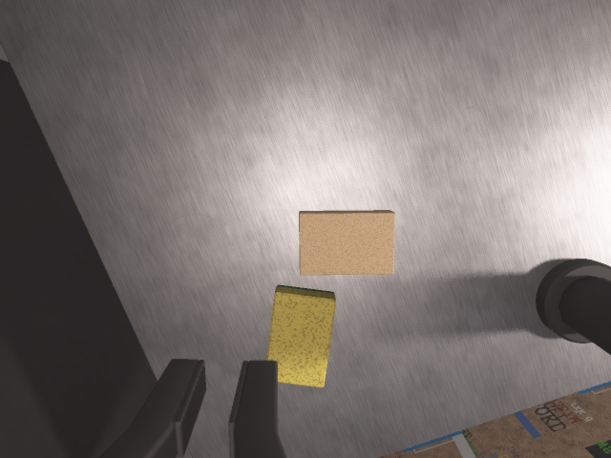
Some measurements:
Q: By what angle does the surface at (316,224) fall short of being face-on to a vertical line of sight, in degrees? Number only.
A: 0
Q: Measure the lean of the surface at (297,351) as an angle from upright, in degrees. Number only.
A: 90
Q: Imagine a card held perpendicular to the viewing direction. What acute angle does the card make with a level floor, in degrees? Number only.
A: 9
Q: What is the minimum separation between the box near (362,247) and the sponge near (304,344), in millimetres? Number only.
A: 20
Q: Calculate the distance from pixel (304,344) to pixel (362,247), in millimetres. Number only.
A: 119
